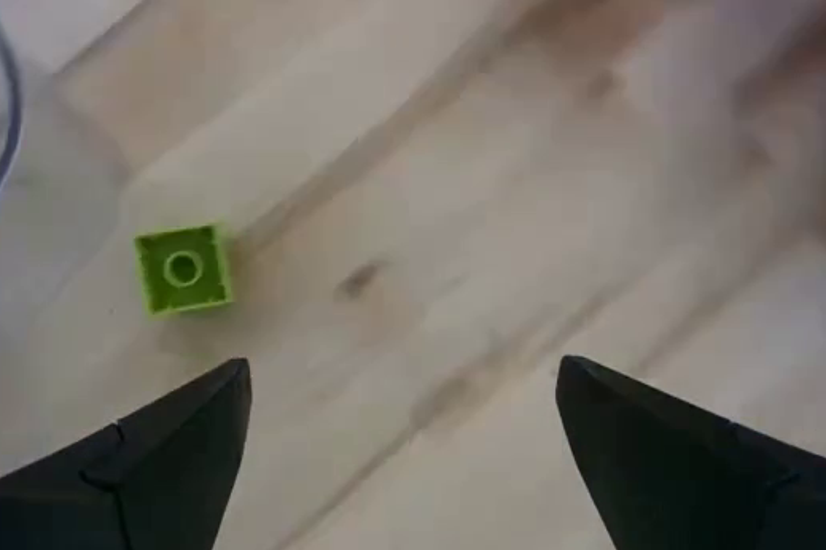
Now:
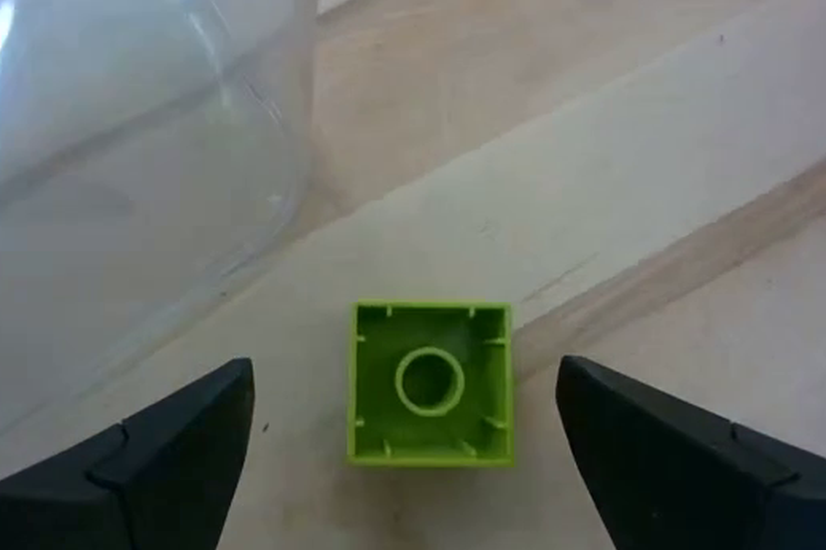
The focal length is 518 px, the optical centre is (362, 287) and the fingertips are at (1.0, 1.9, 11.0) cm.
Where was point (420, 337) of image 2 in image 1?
[174, 247]
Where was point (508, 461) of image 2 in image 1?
[232, 301]
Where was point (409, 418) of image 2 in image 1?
[177, 289]
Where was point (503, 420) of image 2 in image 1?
[221, 281]
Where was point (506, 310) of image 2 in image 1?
[214, 226]
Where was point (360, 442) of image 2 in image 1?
[154, 306]
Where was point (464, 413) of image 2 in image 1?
[206, 282]
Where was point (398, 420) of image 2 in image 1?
[172, 291]
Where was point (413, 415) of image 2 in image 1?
[176, 287]
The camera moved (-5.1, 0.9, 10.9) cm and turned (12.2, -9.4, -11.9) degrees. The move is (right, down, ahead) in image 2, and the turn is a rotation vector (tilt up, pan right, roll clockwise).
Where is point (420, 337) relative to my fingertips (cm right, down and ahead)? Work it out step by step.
Match in image 1: (174, 247)
Lens distortion: small
Without the rotation = (174, 247) rotated by (-12.2, 9.4, 11.9) degrees = (266, 329)
Parallax in x = 266 − 420 = -154 px
Pixels from centre = 266 − 362 = -96 px
Depth = (focal length × move right − pixels from centre × move ahead) / parallax = (518 × (-5.1) − (-96) × 10.9) / (-154) = (-2641.8 − (-1046.4)) / (-154) = -1595.4 / (-154) = 10.4 cm
Right of the camera = (x − centre x) × depth / focal length = (420 − 362) × 10.4 / 518 = 1.2 cm
Down from the camera = (y − centre y) × depth / focal length = (337 − 287) × 10.4 / 518 = 1.0 cm
Offset = (right, down, depth) − fingertips = (1.2, 1.0, 10.4) − (1.0, 1.9, 11.0) = (0.2, -0.9, -0.6) cm
Between the fingers? maybe
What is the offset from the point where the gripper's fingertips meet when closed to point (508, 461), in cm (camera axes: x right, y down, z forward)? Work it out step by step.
Match in image 1: (232, 301)
Lens distortion: small
Without the rotation = (232, 301) rotated by (-12.2, 9.4, 11.9) degrees = (306, 393)
Parallax in x = 306 − 508 = -202 px
Pixels from centre = 306 − 362 = -56 px
Depth = (focal length × move right − pixels from centre × move ahead) / parallax = (518 × (-5.1) − (-56) × 10.9) / (-202) = (-2641.8 − (-610.4)) / (-202) = -2031.4 / (-202) = 10.1 cm
Right of the camera = (x − centre x) × depth / focal length = (508 − 362) × 10.1 / 518 = 2.8 cm
Down from the camera = (y − centre y) × depth / focal length = (461 − 287) × 10.1 / 518 = 3.4 cm
Offset = (right, down, depth) − fingertips = (2.8, 3.4, 10.1) − (1.0, 1.9, 11.0) = (1.8, 1.5, -0.9) cm
Between the fingers? maybe
